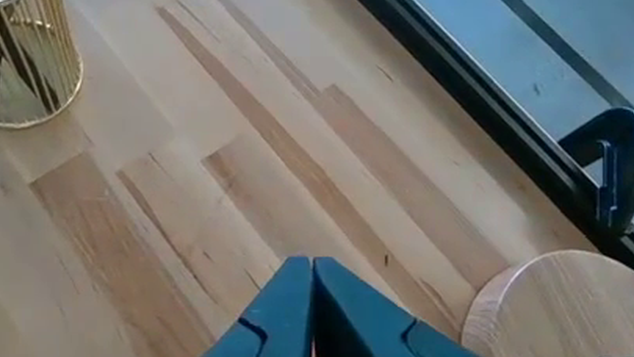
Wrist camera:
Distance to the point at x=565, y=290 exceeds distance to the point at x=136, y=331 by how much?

1.7 inches.

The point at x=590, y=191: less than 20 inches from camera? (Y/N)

Y.

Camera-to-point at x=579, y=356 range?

11.2 inches.

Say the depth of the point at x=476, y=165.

14.3 inches.

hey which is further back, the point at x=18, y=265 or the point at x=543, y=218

The point at x=543, y=218.

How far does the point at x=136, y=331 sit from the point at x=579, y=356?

9.4 inches.

